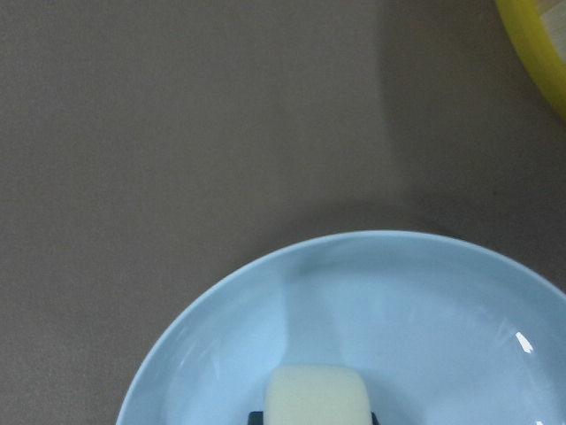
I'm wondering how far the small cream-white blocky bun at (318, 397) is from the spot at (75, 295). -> 9.8 centimeters.
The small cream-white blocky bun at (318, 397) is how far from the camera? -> 13.2 centimeters.
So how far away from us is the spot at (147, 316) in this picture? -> 15.7 centimeters.
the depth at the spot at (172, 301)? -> 15.6 centimeters.
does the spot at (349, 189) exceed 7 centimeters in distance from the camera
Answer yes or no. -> Yes.
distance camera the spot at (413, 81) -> 14.8 centimeters.
